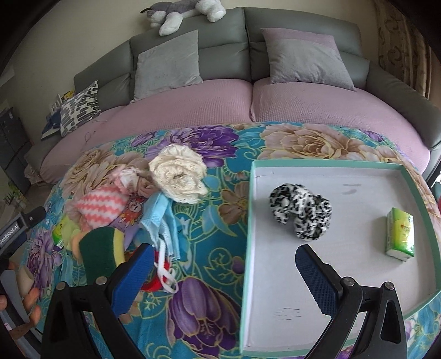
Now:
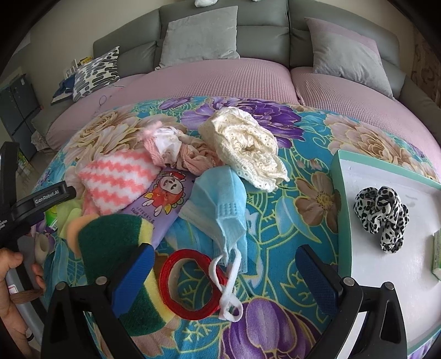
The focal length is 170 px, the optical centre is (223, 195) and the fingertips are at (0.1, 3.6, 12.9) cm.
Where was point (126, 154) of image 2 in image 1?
[105, 189]
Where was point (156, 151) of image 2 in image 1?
[122, 185]
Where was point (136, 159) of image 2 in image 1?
[112, 191]
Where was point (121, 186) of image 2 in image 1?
[104, 211]
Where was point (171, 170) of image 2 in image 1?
[135, 197]
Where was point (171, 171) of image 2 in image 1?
[135, 197]
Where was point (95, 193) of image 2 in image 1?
[88, 217]
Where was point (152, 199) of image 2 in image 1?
[125, 217]
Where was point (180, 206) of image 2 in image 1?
[139, 220]
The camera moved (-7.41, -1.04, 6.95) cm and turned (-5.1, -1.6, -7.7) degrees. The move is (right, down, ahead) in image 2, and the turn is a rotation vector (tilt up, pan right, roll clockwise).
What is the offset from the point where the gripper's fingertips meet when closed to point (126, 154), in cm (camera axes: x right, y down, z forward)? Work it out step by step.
In image 1: (105, 189)
Lens distortion: too large to triangulate
Depth by eye ≈ 16.4 cm
Right of the camera ≈ -10.9 cm
Down from the camera ≈ -4.5 cm
From the fingertips = (right, down, depth) - fingertips = (-10.9, -4.5, 16.4) - (0.1, 3.6, 12.9) = (-11.0, -8.1, 3.5) cm
Would closing now pinch that exact spot? no
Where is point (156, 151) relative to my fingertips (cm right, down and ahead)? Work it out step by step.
In image 1: (122, 185)
Lens distortion: too large to triangulate
Depth by eye ≈ 15.1 cm
Right of the camera ≈ -6.5 cm
Down from the camera ≈ -4.2 cm
From the fingertips = (right, down, depth) - fingertips = (-6.5, -4.2, 15.1) - (0.1, 3.6, 12.9) = (-6.6, -7.8, 2.2) cm
Would closing now pinch that exact spot? no
